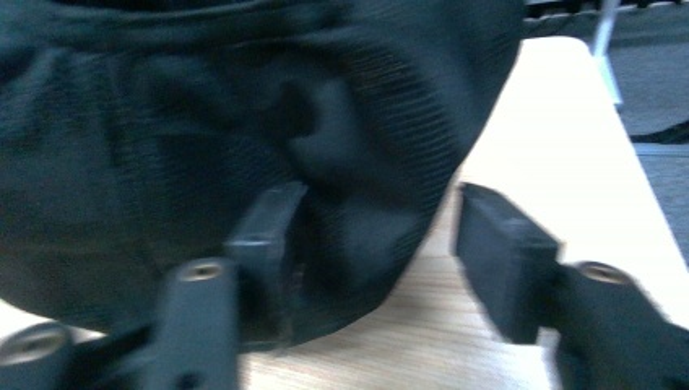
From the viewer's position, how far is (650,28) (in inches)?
57.33

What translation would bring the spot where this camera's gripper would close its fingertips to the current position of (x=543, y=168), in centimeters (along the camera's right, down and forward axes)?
(11.5, -2.5, 10.5)

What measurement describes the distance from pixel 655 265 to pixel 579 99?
149 millimetres

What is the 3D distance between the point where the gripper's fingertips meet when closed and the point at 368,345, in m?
0.078

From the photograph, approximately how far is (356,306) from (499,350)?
0.234ft

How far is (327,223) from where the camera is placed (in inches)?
4.10

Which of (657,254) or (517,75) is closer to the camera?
(657,254)

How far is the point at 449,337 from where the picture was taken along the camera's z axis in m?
0.155

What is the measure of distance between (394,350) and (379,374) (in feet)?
0.040

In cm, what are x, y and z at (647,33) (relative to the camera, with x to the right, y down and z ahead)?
(125.0, -66.8, 143.9)

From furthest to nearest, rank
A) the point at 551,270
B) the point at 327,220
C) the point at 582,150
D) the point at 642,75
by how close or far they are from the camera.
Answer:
1. the point at 642,75
2. the point at 582,150
3. the point at 327,220
4. the point at 551,270

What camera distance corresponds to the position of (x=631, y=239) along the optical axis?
170 millimetres

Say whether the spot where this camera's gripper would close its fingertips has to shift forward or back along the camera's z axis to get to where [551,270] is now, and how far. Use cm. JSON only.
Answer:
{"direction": "back", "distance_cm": 3.9}

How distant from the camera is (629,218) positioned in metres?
0.178

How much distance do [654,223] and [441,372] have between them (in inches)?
5.18

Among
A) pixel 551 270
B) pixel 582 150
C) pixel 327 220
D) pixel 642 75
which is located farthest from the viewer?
pixel 642 75

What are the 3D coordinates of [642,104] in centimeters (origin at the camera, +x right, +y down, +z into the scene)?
(98.0, -29.8, 114.4)

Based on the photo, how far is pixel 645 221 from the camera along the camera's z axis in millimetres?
175

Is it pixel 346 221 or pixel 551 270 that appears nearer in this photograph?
pixel 551 270

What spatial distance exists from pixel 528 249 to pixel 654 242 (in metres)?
0.146

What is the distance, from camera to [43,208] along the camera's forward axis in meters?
0.113

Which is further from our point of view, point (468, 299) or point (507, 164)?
point (507, 164)

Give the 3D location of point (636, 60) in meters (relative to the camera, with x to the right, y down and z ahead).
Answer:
(1.101, -0.508, 1.315)

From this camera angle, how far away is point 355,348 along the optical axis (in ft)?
0.529

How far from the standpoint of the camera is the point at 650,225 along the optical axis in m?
0.174

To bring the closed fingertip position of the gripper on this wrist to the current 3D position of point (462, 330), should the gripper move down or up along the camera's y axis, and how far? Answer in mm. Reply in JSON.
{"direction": "down", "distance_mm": 52}

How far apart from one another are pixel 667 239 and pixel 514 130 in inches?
4.43
